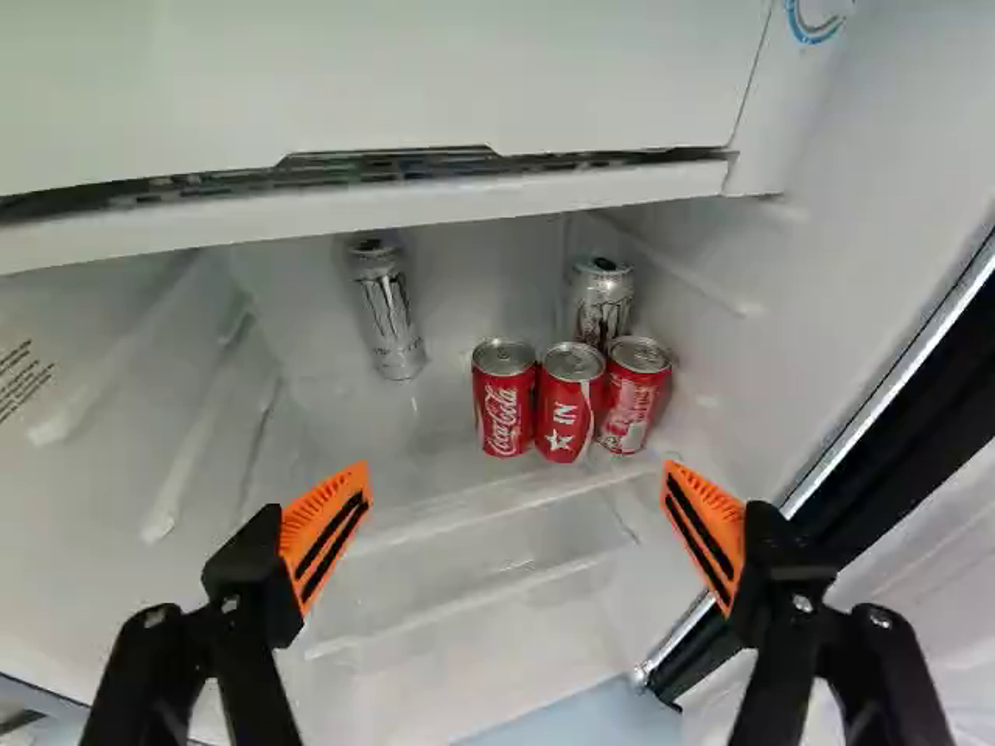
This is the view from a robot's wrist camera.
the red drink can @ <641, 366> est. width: 5.6 centimeters.
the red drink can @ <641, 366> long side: 10.9 centimeters.
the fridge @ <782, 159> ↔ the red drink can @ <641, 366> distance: 15.7 centimeters.
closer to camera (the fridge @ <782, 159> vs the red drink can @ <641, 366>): The fridge.
